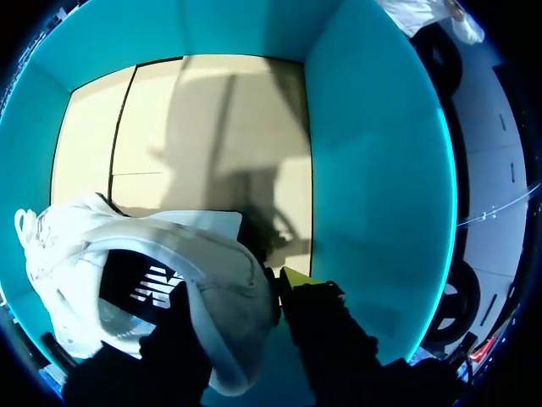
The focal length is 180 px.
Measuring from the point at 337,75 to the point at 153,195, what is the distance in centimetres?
19.5

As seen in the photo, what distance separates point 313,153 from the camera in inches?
6.58

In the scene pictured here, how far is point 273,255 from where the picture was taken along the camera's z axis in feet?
0.547

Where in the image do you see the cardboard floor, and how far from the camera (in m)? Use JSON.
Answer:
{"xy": [212, 127], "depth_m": 0.156}

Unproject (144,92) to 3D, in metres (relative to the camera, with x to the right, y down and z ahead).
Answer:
(-0.138, -0.125, 0.139)

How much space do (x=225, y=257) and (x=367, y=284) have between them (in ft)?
0.290

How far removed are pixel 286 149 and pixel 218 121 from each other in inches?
2.86

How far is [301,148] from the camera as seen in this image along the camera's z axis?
0.566ft

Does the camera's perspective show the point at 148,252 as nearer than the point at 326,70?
Yes

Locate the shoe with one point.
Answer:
(127, 254)

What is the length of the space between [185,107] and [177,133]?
3.0 centimetres

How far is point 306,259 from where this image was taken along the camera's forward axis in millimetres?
173

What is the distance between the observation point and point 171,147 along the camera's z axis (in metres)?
0.148

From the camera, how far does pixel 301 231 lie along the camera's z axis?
172 millimetres

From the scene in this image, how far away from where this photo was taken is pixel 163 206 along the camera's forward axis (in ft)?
0.485

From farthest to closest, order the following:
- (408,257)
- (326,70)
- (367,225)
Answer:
(326,70) → (367,225) → (408,257)

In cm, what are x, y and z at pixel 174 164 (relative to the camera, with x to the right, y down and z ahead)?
(-8.5, -3.6, 14.9)

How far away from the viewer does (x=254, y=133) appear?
0.536 ft

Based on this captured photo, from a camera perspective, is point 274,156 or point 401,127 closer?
point 401,127
